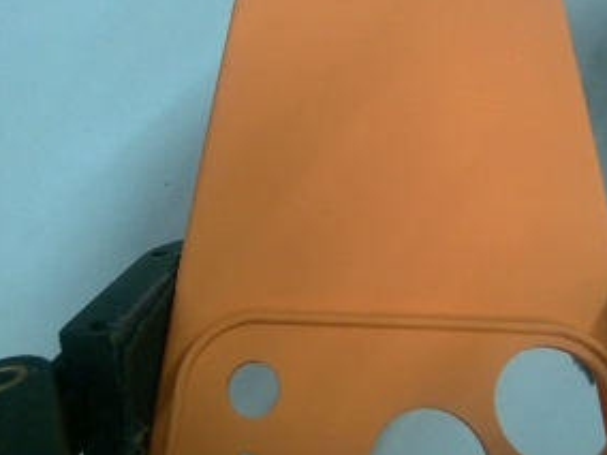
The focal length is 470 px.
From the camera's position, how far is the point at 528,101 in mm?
81

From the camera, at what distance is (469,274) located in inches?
2.75

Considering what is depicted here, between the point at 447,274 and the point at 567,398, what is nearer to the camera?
the point at 447,274

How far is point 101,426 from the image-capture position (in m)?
0.063

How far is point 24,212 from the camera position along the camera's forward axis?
17.9 centimetres

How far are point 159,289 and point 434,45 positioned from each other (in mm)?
66

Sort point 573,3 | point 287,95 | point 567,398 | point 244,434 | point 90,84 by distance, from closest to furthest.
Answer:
1. point 244,434
2. point 287,95
3. point 567,398
4. point 90,84
5. point 573,3

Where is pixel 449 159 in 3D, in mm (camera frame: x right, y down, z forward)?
(25, -12, 77)

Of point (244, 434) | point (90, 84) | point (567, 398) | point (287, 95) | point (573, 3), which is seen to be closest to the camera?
point (244, 434)

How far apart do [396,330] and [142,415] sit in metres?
0.038

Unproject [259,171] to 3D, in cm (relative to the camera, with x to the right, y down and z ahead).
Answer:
(-0.7, -0.9, 8.0)

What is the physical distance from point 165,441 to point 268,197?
0.039 metres

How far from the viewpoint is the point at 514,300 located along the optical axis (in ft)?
0.224

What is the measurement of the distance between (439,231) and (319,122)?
0.028 metres

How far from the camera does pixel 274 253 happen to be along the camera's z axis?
2.96 inches

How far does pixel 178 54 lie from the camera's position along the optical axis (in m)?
0.210

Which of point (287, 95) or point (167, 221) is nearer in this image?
point (287, 95)

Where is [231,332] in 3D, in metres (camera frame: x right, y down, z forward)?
(-0.011, 0.016, 0.071)

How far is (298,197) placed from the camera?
0.256 feet

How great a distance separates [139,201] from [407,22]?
0.416ft

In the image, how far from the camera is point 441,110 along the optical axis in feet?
0.267

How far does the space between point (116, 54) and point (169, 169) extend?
0.207ft
